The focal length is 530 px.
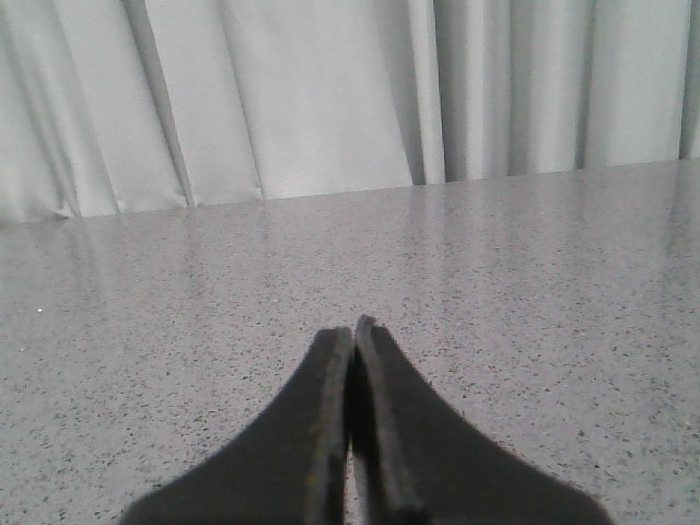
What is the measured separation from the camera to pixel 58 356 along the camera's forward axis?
34.8cm

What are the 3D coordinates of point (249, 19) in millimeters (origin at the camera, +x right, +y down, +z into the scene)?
(-119, -259, 638)

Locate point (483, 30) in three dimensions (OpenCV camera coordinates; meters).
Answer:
(0.161, -0.252, 0.655)

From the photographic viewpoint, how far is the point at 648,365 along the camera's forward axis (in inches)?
11.10

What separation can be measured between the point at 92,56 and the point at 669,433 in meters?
0.654

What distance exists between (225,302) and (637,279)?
0.297m

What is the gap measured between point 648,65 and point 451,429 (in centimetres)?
74.9

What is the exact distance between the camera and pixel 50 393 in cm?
30.8

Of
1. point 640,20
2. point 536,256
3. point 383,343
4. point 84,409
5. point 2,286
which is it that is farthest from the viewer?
point 640,20

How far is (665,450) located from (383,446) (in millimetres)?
206

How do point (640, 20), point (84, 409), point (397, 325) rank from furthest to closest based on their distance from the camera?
1. point (640, 20)
2. point (397, 325)
3. point (84, 409)

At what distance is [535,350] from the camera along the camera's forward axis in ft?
1.000

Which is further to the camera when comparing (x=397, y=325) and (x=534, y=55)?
(x=534, y=55)

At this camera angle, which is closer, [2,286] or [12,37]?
[2,286]

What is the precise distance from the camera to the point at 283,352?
1.070 ft

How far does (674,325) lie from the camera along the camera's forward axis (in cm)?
31.9

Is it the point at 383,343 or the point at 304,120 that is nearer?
the point at 383,343

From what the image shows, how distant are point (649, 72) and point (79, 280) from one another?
69.9 centimetres

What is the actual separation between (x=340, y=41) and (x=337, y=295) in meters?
0.366

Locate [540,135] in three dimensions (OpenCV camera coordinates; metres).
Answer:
(0.250, -0.136, 0.709)

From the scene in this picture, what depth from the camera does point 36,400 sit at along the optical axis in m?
0.301

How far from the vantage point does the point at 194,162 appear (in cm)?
67.3

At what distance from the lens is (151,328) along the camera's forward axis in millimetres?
374
